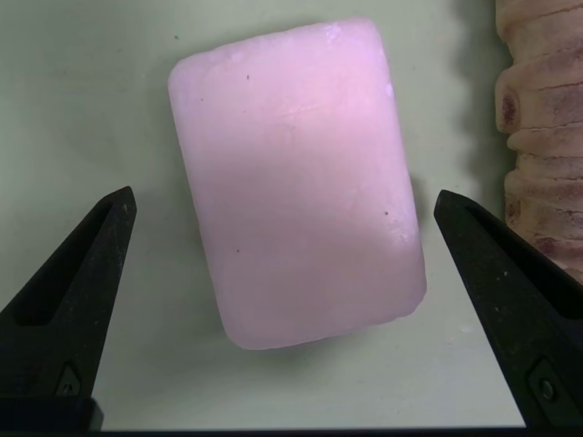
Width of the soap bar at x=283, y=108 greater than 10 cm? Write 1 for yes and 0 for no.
0
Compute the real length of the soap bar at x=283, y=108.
8.3 cm
